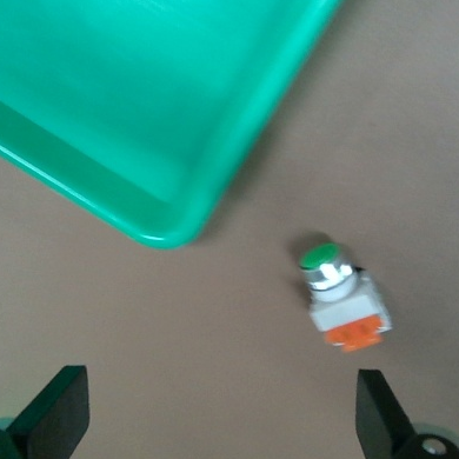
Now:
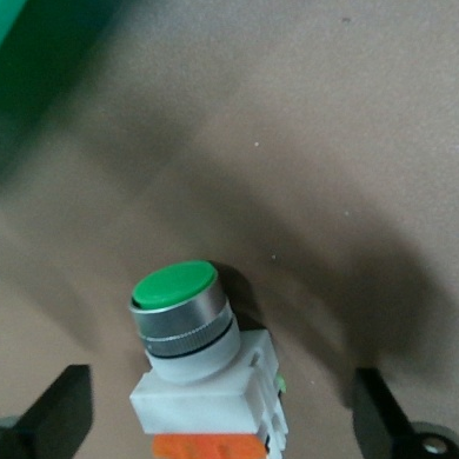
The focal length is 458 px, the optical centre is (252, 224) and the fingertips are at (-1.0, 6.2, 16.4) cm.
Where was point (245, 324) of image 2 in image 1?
[357, 269]
